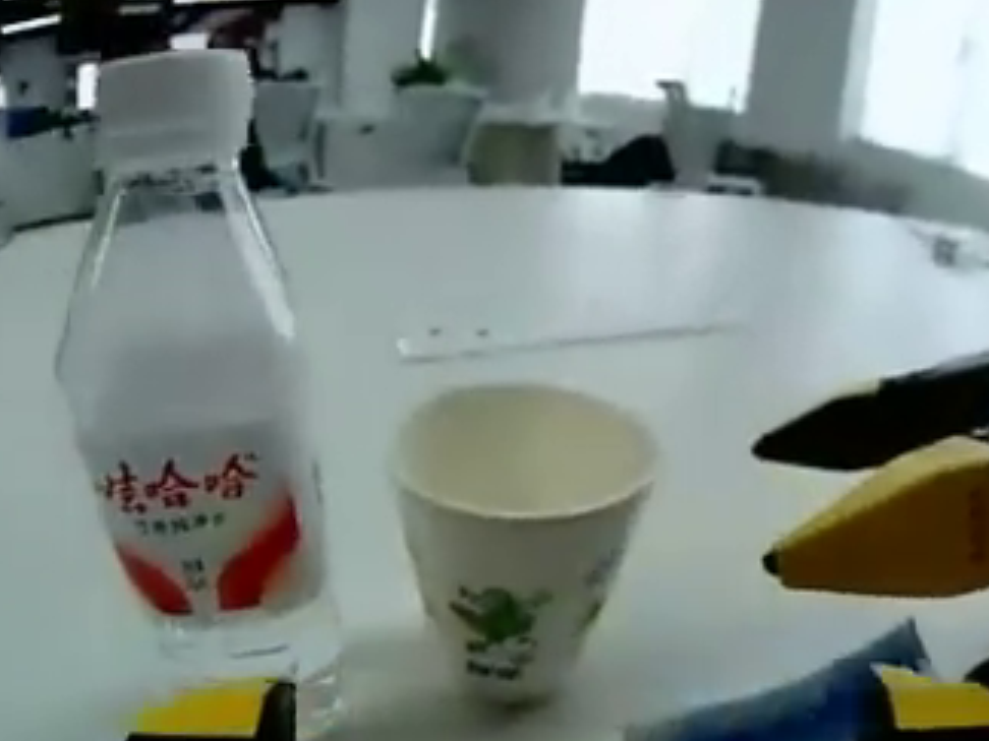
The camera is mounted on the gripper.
<question>If the paper cup tows the small plastic bottle seen at (x=181, y=352) behind it, which way is the pair heading in the image, left or right?</question>
<answer>right</answer>
<question>If the small plastic bottle seen at (x=181, y=352) were moved halfway toward the paper cup, would it then be left of the paper cup in the camera's view?</question>
<answer>yes</answer>
<question>To touch the small plastic bottle seen at (x=181, y=352), would the camera have to travel farther than the paper cup is from it?</question>
<answer>no</answer>
<question>Suppose you skip the paper cup except when it is farther from the camera than the small plastic bottle seen at (x=181, y=352). Do you skip the paper cup?</question>
<answer>no</answer>
<question>With y growing downward, would a filter keeping objects whose y is greater than the y of the small plastic bottle seen at (x=181, y=352) keep the paper cup?</question>
<answer>yes</answer>
